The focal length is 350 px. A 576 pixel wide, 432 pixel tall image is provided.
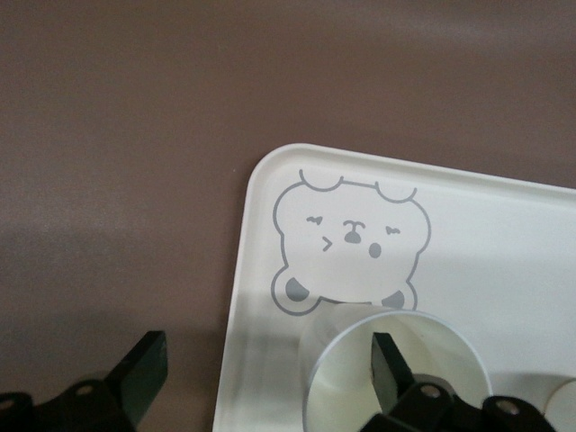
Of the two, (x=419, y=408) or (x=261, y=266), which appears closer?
(x=419, y=408)

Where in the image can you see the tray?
[504,234]

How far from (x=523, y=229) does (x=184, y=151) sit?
0.232 m

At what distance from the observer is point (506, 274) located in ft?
0.764

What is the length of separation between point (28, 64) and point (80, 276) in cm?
13.3

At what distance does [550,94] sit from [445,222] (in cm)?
12.8

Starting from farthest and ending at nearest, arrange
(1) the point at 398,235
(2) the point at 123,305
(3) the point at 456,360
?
1. (1) the point at 398,235
2. (2) the point at 123,305
3. (3) the point at 456,360

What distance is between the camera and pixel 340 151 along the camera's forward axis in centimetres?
21.8

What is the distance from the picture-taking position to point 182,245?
212mm

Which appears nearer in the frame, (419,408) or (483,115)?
(419,408)

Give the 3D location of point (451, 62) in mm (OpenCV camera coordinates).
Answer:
(113, -111, 243)

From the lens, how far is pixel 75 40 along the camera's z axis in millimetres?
215

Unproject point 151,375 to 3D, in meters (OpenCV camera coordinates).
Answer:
(-0.054, 0.061, 0.136)

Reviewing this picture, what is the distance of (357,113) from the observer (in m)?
0.232

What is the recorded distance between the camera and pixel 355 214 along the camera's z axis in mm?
224

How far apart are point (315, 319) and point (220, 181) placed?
10.4cm

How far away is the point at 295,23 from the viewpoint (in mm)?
232

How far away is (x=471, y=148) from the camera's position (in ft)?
0.787
